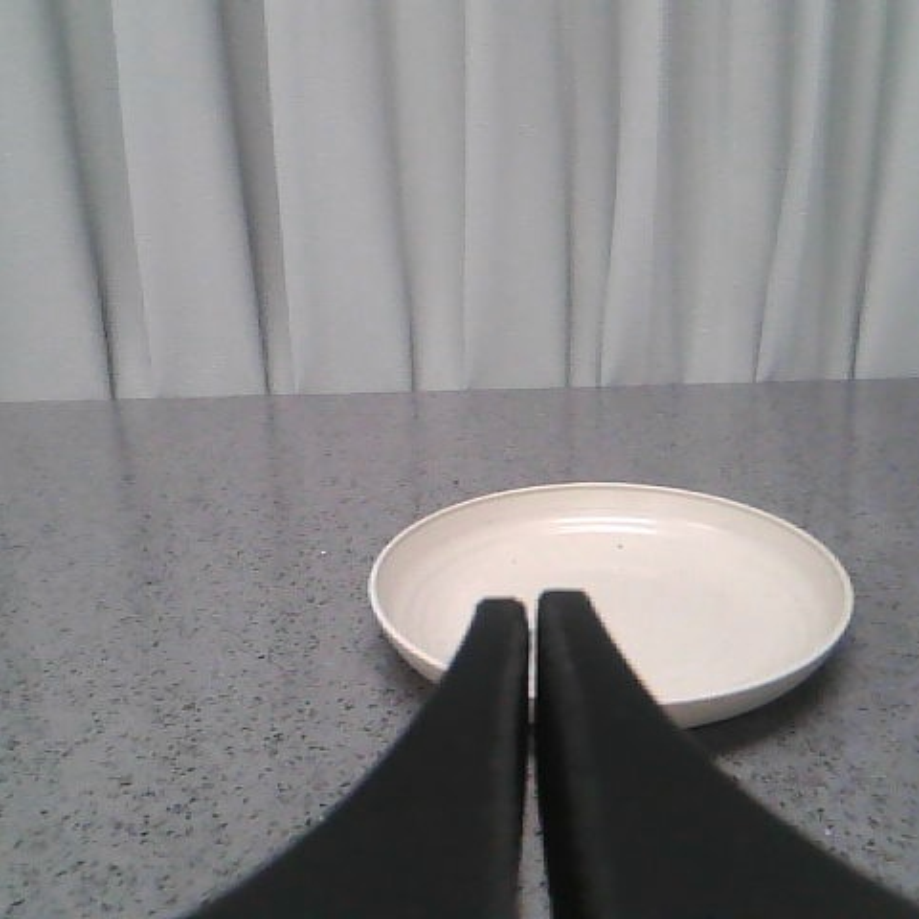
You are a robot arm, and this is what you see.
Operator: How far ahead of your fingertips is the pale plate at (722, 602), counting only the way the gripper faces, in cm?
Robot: approximately 25.4 cm
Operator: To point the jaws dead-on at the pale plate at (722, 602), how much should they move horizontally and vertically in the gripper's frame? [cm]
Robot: right by 8.9 cm / down by 15.3 cm
